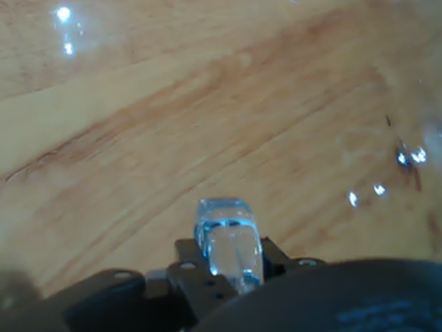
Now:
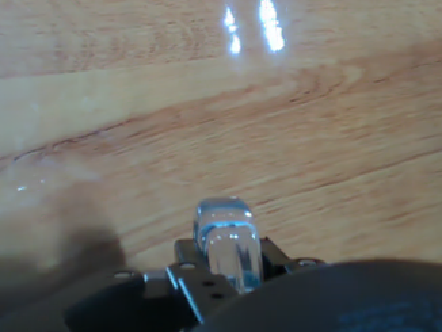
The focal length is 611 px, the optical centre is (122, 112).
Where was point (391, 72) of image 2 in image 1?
[271, 54]
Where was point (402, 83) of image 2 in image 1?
[280, 61]
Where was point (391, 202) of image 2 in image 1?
[290, 160]
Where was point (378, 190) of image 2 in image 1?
[280, 152]
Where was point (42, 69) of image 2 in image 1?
[14, 91]
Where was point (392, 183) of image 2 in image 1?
[288, 144]
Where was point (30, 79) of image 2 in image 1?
[5, 102]
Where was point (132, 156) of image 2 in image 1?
[101, 158]
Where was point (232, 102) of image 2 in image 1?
[167, 97]
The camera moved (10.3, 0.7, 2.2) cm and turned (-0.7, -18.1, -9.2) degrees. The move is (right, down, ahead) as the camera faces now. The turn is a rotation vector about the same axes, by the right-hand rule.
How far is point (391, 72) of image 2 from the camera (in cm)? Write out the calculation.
In image 1: (271, 54)
Lens distortion: small
With the camera's turn undone = (271, 54) rotated by (0.7, 18.1, 9.2) degrees = (510, 83)
Parallax in x = 510 - 391 = 119 px
Pixels from centre = 510 - 122 = 388 px
Depth = (focal length × move right - pixels from centre × move ahead) / parallax = (611 × 10.3 - 388 × 2.2) / 119 = (6293.3 - 853.6) / 119 = 5439.7 / 119 = 45.7 cm
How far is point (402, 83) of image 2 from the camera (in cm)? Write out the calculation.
In image 1: (280, 61)
Lens distortion: small
With the camera's turn undone = (280, 61) rotated by (0.7, 18.1, 9.2) degrees = (520, 92)
Parallax in x = 520 - 402 = 118 px
Pixels from centre = 520 - 122 = 398 px
Depth = (focal length × move right - pixels from centre × move ahead) / parallax = (611 × 10.3 - 398 × 2.2) / 118 = (6293.3 - 875.6) / 118 = 5417.7 / 118 = 45.9 cm
